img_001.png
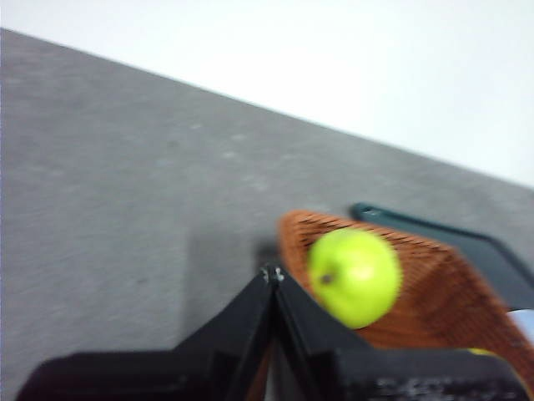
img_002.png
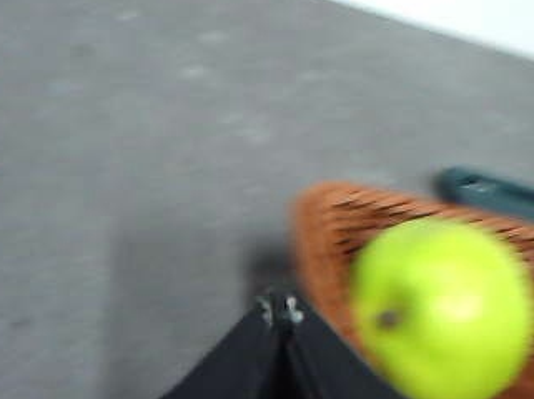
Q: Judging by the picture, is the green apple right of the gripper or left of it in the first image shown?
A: Right.
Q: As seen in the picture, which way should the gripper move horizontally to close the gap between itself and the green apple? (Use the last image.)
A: Right.
